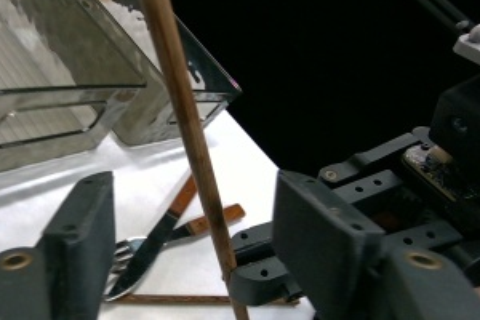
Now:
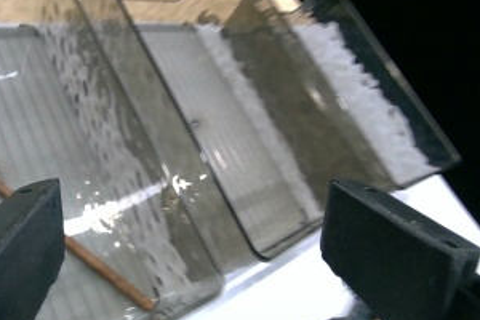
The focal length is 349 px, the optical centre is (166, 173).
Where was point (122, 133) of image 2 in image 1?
out of view
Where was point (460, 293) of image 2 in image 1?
on the gripper
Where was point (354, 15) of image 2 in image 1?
out of view
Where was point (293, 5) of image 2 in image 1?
out of view
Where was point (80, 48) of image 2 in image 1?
out of view
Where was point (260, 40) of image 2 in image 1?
out of view
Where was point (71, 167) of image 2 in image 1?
out of view
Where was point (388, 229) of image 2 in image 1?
on the gripper
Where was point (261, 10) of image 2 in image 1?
out of view
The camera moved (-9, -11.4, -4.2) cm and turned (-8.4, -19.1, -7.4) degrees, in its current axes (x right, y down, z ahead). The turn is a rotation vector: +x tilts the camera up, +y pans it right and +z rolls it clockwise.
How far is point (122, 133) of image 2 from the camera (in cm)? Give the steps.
Match in image 1: out of view, so can't triangulate
Depth by eye ≈ 22.5 cm
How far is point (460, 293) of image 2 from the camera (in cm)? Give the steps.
Match in image 1: it moves with the camera, so can't triangulate
Depth by eye ≈ 6.3 cm
